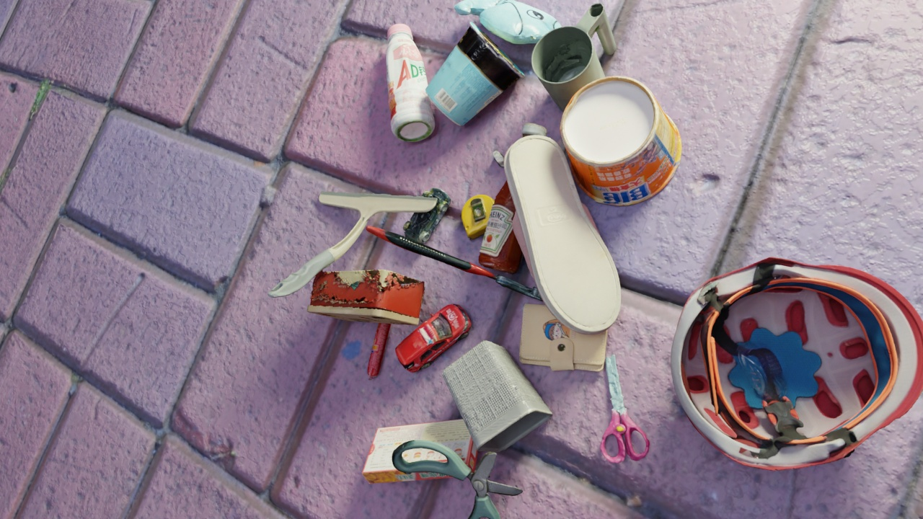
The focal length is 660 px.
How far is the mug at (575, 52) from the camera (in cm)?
90.7
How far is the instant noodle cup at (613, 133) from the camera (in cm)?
85.6
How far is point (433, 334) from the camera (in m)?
0.914
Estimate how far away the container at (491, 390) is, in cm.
85.7
